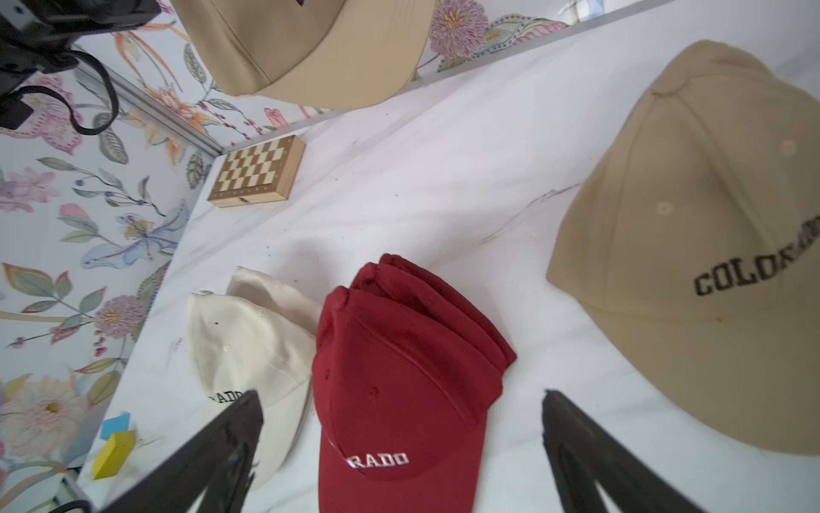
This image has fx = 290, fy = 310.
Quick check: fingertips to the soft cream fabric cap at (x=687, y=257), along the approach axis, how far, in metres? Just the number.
0.107
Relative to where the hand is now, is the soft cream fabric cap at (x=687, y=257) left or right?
right
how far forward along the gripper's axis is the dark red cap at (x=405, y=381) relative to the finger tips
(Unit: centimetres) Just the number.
7.9
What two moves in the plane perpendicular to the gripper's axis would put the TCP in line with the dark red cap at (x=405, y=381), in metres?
right by 0.002 / down by 0.083
